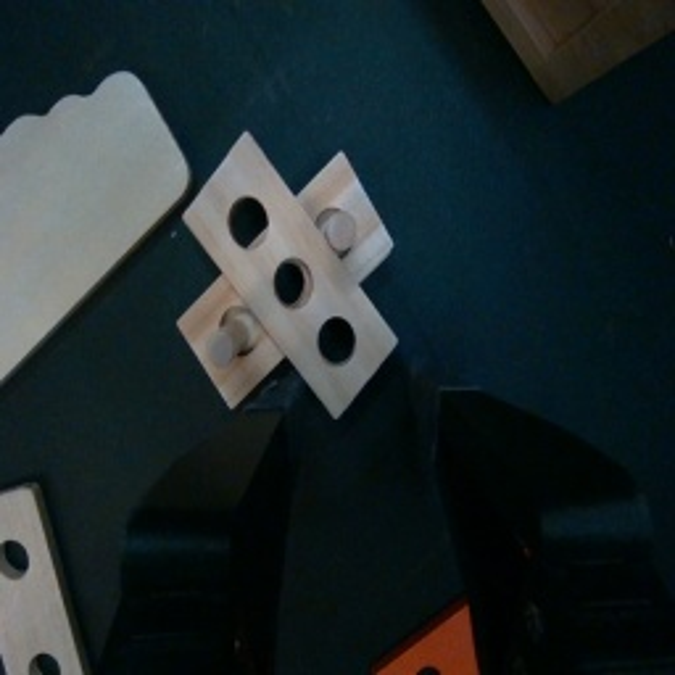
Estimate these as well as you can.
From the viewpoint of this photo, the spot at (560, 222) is 15.1 cm away.
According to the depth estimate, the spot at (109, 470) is 15.3 cm from the camera.
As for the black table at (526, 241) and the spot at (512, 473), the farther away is the black table at (526, 241).
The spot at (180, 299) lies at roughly 14.8 cm from the camera.
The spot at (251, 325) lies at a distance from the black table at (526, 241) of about 10.1 cm.
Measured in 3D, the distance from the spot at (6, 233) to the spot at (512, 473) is 16.3 cm.
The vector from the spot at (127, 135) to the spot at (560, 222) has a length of 15.3 cm.
